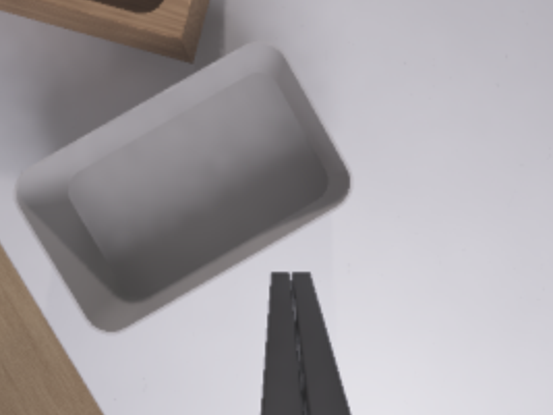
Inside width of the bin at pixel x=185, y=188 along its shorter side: 10.0 cm
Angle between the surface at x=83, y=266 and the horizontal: 90 deg
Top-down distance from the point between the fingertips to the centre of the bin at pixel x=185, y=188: 5.9 cm
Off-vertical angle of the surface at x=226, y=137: 90 deg
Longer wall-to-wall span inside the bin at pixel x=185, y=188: 16.4 cm
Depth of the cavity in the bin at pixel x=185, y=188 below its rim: 6.2 cm
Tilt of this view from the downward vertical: 6 deg
